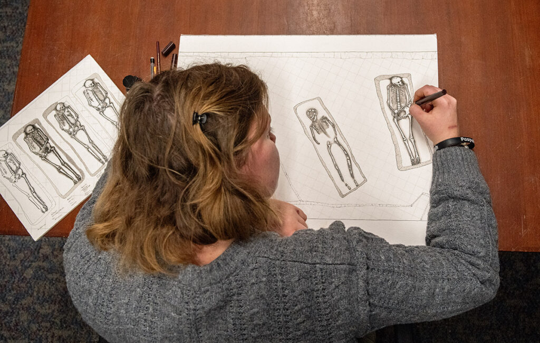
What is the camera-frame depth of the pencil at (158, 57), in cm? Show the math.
Opposite edges: (158, 41), (158, 73)
True size across the line of sight: about 6.9 cm
Size in the image = 73 - 41 = 32 px
Focal length: about 420 px
Depth = focal length * true size / size in the image = 420 * 6.9 / 32 = 90.6 cm
